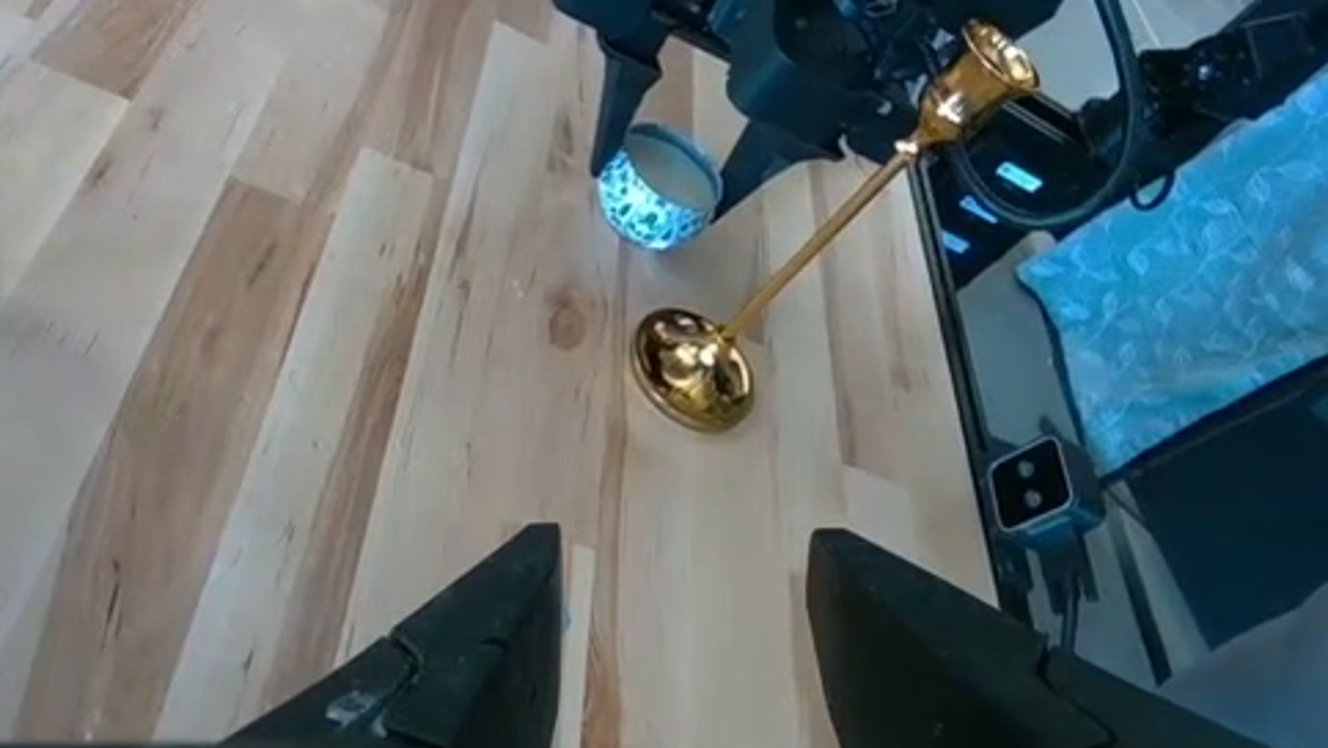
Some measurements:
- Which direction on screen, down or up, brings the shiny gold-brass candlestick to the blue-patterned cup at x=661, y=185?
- up
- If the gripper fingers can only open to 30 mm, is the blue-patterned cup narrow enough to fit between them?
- nope
